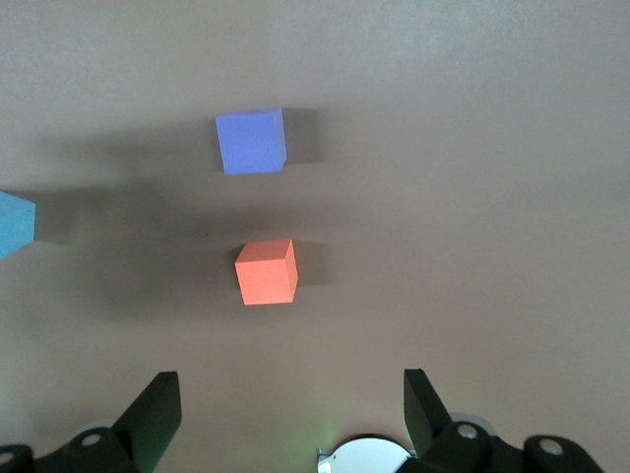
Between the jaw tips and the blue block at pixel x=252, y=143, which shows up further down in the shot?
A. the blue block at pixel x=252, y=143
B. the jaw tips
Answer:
B
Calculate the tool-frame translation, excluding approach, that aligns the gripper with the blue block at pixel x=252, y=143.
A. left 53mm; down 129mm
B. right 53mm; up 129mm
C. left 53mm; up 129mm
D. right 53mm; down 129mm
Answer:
C
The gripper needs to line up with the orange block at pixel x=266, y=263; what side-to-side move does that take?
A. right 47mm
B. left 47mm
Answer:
B
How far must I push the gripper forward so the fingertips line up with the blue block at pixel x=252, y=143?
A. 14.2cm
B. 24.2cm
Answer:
B
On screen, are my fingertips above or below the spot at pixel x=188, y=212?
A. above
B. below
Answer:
B
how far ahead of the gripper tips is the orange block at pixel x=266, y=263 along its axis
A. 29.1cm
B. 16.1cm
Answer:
A
